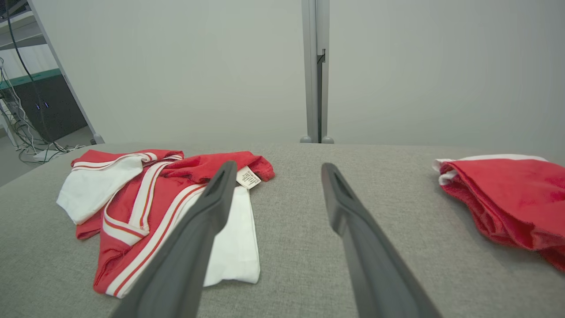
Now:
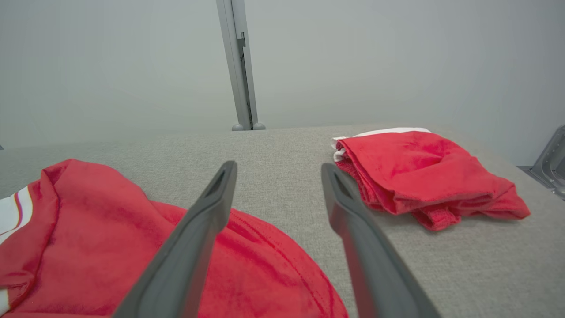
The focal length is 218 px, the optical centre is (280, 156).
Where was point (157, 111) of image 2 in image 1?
[235, 119]
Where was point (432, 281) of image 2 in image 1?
out of view
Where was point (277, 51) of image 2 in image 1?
[356, 66]
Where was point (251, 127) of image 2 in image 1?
[320, 140]
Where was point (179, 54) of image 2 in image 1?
[262, 68]
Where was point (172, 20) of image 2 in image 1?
[260, 38]
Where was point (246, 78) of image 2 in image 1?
[321, 92]
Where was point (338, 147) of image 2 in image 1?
[442, 170]
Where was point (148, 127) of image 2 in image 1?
[224, 133]
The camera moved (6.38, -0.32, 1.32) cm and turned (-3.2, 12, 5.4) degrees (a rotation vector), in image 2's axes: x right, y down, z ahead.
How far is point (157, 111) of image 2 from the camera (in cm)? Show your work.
Same point in image 1: (235, 119)
Lens distortion: small
Corrected for the turn = (235, 119) rotated by (3.2, -12, -5.4) degrees = (179, 110)
Disparity in x = 179 - 157 = 22 px
Pixels from centre = 179 - 280 = -101 px
Depth = (focal length * move right - pixels from centre * move ahead) / disparity = (218 * 6.38 - (-101) * 1.32) / 22 = (1390.84 - (-133.32)) / 22 = 1524.16 / 22 = 69.3 cm
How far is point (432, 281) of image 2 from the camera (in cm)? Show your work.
Same point in image 1: out of view, so can't triangulate
Depth ~ 16.0 cm
